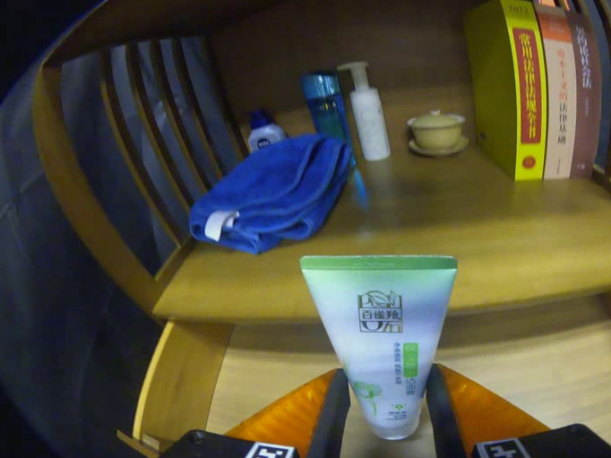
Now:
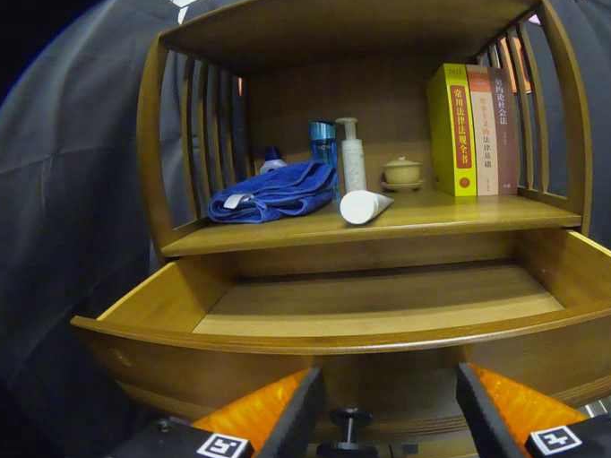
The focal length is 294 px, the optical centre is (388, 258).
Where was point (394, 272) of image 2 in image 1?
hidden
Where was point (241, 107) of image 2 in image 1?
[203, 68]
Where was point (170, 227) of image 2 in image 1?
[150, 275]
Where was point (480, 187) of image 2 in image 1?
[548, 169]
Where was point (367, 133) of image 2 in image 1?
[384, 77]
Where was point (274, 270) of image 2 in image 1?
hidden
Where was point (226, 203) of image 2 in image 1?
[206, 230]
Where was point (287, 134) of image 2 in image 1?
[274, 90]
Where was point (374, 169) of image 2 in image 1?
[398, 125]
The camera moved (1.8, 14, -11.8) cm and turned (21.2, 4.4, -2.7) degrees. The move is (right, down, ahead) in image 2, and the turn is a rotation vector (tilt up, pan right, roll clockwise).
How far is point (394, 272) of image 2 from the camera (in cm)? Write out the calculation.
In image 1: hidden, so can't triangulate
Depth by eye ~ 45.8 cm
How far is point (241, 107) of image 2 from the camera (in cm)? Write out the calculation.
In image 1: (203, 68)
Lens distortion: too large to triangulate
Depth by eye ~ 47.9 cm
